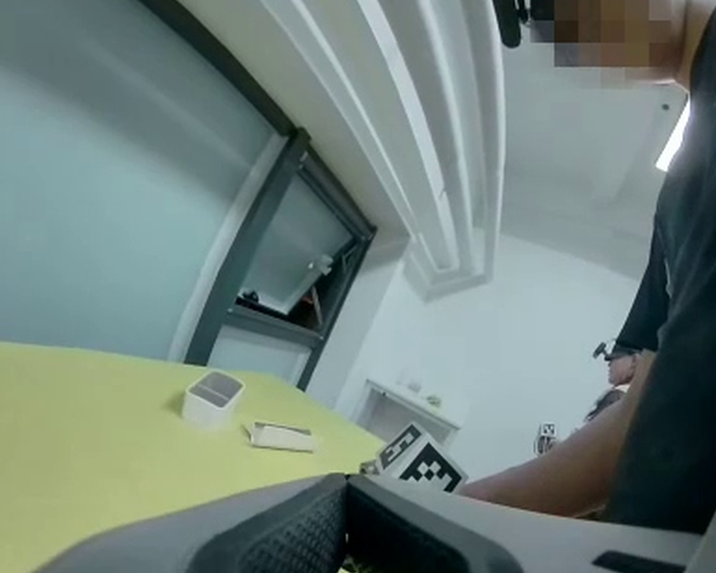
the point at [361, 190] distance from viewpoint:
151.7 cm
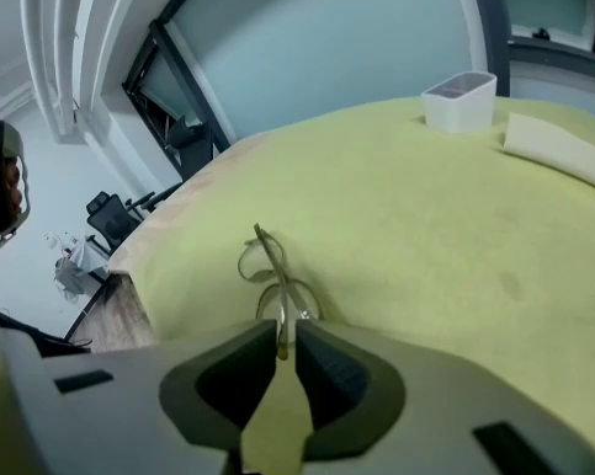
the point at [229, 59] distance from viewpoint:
77.2 cm
